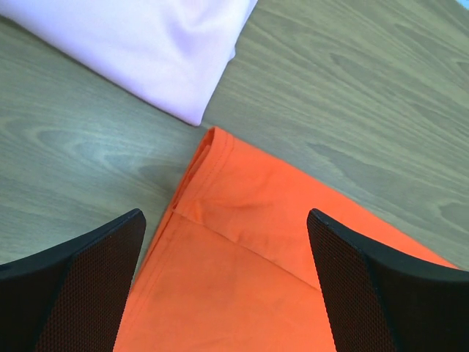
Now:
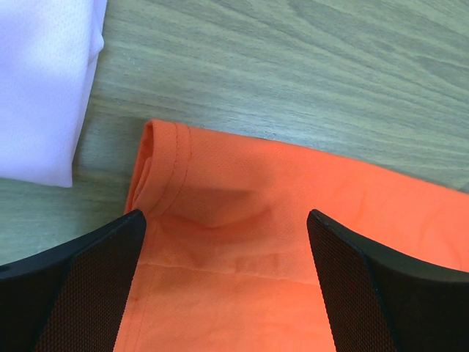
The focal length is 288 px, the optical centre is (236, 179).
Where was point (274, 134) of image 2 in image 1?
[313, 129]
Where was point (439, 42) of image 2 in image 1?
[427, 97]
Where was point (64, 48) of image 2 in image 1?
[220, 52]
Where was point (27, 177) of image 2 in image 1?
[179, 114]
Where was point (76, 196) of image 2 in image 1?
[195, 136]
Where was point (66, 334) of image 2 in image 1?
on the gripper
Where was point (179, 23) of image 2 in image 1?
[270, 55]
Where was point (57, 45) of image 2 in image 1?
[217, 50]
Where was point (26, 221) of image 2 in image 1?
[166, 142]
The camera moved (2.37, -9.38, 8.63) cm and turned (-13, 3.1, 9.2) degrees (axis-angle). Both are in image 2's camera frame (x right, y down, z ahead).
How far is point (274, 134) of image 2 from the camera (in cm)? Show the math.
Match in image 1: (313, 129)
Lens distortion: small
Corrected for the turn = (313, 129) rotated by (13, -3.1, -9.2) degrees = (287, 47)
Shift in y = 47 - 134 = -87 px
Pixels from centre = 47 - 179 = -132 px
Depth = (focal length · move down - pixels from centre · move ahead) / shift = (288 · (-9.38) - (-132) · 8.63) / (-87) = (-2701.44 - (-1139.16)) / (-87) = -1562.28 / (-87) = 18.0 cm
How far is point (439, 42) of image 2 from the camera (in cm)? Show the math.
Match in image 1: (427, 97)
Lens distortion: small
Corrected for the turn = (427, 97) rotated by (13, -3.1, -9.2) degrees = (403, -7)
Shift in y = -7 - 42 = -49 px
Pixels from centre = -7 - 179 = -186 px
Depth = (focal length · move down - pixels from centre · move ahead) / shift = (288 · (-9.38) - (-186) · 8.63) / (-49) = (-2701.44 - (-1605.18)) / (-49) = -1096.26 / (-49) = 22.4 cm
